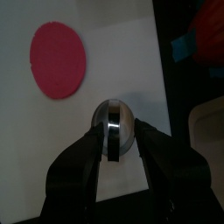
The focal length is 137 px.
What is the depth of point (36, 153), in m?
0.197
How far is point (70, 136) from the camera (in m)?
0.196
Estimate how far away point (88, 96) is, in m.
0.195
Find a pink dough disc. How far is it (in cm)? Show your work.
Position in the image: (59, 59)
Edge pixels: (30, 60), (86, 60)
Span in the image = 86 - 30 = 56 px
True span: about 7.9 cm
Depth = focal length * true span / span in the image = 137 * 7.9 / 56 = 19.3 cm
